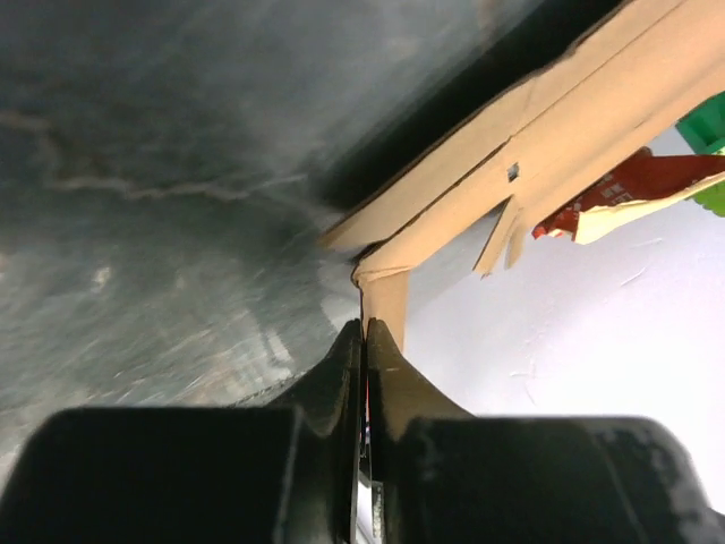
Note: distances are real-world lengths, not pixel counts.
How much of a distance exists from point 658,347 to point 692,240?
0.180 m

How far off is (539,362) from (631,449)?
0.783 m

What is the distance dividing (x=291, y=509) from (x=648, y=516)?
0.025 meters

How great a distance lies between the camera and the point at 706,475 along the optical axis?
2.233ft

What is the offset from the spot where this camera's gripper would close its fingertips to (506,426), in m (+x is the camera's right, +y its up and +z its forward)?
(0.013, 0.008, -0.116)

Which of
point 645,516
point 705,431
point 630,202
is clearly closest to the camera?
point 645,516

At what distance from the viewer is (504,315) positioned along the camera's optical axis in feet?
2.512

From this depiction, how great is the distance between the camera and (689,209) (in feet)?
2.333

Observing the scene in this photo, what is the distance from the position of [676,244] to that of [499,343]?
0.327m

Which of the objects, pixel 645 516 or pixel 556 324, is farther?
pixel 556 324

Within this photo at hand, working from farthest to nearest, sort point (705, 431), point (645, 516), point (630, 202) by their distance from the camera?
point (705, 431) → point (630, 202) → point (645, 516)

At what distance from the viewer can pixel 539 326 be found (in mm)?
754

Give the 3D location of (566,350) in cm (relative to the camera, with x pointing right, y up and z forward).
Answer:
(33.2, -13.1, 74.5)

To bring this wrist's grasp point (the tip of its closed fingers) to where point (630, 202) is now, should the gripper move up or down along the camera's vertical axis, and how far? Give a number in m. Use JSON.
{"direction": "up", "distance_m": 0.088}

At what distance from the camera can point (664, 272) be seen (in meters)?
0.717

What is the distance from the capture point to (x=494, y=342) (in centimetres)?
76.9

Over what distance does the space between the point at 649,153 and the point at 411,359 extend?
0.481 m

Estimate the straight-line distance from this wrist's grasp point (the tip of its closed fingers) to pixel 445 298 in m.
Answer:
0.652

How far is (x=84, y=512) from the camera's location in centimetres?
2.9

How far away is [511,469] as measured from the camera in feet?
0.102

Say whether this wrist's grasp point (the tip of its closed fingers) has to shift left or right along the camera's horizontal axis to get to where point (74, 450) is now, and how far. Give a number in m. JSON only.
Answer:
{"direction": "left", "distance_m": 0.019}

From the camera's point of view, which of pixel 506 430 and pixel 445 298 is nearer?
pixel 506 430

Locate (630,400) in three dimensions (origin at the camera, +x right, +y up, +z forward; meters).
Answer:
(0.428, -0.210, 0.723)

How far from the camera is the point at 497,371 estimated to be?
30.20 inches

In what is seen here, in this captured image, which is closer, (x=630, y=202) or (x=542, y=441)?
(x=542, y=441)

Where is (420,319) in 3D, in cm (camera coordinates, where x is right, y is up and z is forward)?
(9.2, -8.2, 79.5)

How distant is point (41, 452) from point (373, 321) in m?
0.111
